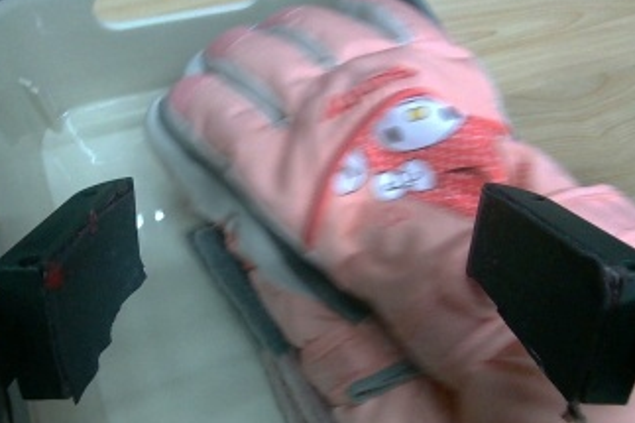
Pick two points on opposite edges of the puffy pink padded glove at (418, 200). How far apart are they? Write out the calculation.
Real span: about 9.5 cm
Edge pixels: (293, 341), (498, 111)
Span in pixels = sqrt((498 - 293)^2 + (341 - 111)^2) = 308 px
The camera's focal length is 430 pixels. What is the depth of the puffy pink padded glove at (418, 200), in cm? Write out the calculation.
Depth = focal length * real span / span in pixels = 430 * 9.5 / 308 = 13.3 cm
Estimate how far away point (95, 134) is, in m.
0.23
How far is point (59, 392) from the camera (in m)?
0.07
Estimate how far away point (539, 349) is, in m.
0.07
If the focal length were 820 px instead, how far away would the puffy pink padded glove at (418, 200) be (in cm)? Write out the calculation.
Depth = focal length * real span / span in pixels = 820 * 9.5 / 308 = 25.3 cm
